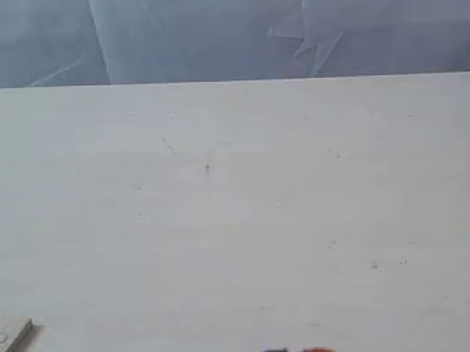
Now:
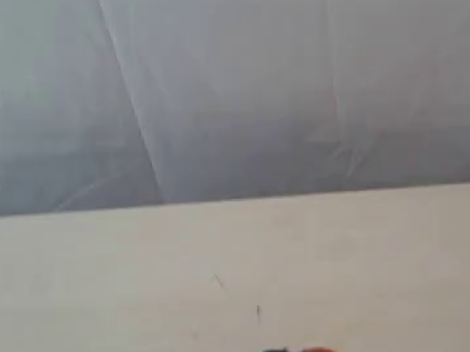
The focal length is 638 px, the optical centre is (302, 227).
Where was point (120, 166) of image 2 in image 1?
[70, 58]
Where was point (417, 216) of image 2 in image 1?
[380, 96]
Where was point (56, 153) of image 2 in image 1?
[1, 40]
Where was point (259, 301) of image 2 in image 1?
[209, 159]
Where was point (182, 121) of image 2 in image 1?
[138, 7]
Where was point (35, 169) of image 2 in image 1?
out of view
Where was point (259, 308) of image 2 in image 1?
[208, 164]
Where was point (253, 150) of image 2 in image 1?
[213, 44]
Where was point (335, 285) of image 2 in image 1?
[291, 147]
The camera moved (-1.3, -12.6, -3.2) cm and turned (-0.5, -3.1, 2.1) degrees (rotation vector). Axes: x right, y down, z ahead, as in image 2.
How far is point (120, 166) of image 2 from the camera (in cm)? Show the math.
Match in image 1: (70, 58)
Lens distortion: small
With the camera's turn undone = (70, 58) rotated by (0.5, 3.1, -2.1) degrees = (102, 63)
Disparity in y = 63 − 166 = -103 px
Pixels from centre = 63 − 227 = -164 px
Depth = (focal length × move down − pixels from centre × move ahead) / disparity = (638 × (-12.6) − (-164) × (-3.2)) / (-103) = (-8038.8 − 524.8) / (-103) = -8563.6 / (-103) = 83.1 cm
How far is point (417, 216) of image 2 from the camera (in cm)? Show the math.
Match in image 1: (380, 96)
Lens distortion: small
With the camera's turn undone = (380, 96) rotated by (0.5, 3.1, -2.1) degrees = (410, 86)
Disparity in y = 86 − 216 = -130 px
Pixels from centre = 86 − 227 = -141 px
Depth = (focal length × move down − pixels from centre × move ahead) / disparity = (638 × (-12.6) − (-141) × (-3.2)) / (-130) = (-8038.8 − 451.2) / (-130) = -8490 / (-130) = 65.3 cm
